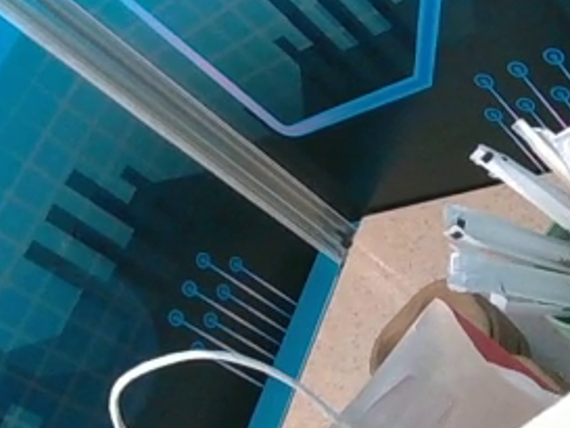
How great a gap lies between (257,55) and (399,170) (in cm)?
19.3

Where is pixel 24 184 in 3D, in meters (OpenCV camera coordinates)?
(-0.251, -0.026, 0.836)

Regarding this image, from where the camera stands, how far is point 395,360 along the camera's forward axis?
0.373 metres

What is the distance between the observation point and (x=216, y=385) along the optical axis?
0.919 m

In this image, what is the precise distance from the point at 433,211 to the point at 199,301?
27.8 centimetres

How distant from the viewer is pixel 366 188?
0.943 m

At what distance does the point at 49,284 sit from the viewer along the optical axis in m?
0.830

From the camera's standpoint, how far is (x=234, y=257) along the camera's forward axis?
96.4 centimetres

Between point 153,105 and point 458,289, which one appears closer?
point 458,289

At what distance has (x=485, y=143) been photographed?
0.786 m

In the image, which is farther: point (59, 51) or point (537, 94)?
point (59, 51)

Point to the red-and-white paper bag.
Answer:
[404,412]

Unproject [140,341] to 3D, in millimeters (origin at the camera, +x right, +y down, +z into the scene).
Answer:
(-150, 135, 876)

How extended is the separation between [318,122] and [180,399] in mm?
332

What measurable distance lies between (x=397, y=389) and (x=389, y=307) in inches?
18.84

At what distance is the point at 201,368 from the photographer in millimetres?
912

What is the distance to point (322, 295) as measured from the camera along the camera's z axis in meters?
0.994

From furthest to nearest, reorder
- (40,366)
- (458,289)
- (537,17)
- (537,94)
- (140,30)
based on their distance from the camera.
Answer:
(140,30)
(40,366)
(537,94)
(537,17)
(458,289)
